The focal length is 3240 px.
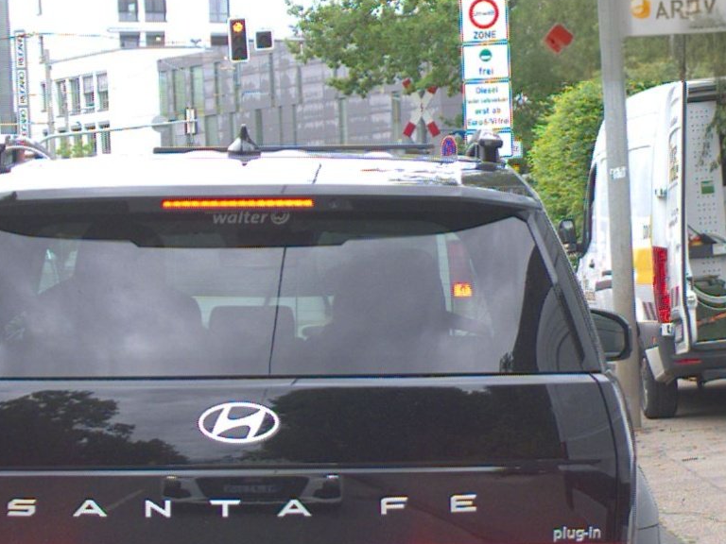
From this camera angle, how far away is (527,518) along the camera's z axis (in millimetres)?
6655

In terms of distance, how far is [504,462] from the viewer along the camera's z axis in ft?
21.8

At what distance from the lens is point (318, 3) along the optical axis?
6608 centimetres

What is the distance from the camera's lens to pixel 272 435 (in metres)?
6.51

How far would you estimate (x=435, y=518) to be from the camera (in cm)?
665

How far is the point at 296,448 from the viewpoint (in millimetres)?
6562

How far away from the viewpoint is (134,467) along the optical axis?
21.6 ft

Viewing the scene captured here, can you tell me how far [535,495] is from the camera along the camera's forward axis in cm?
669

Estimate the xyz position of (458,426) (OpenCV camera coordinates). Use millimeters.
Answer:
(196, 313, 6598)

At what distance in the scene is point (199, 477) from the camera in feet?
21.2
